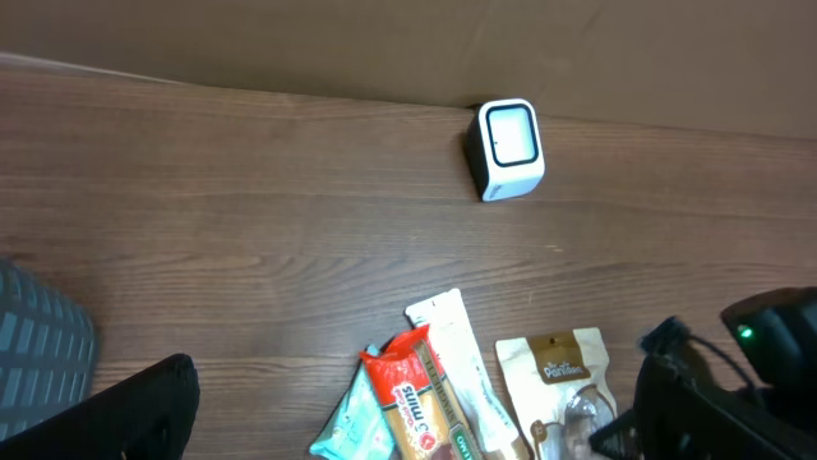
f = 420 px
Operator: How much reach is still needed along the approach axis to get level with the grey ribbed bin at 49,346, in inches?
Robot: 8.0 in
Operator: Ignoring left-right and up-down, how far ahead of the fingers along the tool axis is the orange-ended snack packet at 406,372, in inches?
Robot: 10.8 in
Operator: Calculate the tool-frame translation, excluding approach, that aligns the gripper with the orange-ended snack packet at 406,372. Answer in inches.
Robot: left: 0.2 in; down: 10.7 in
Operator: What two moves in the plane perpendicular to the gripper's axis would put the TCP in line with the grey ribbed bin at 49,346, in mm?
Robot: left: 313 mm; down: 174 mm
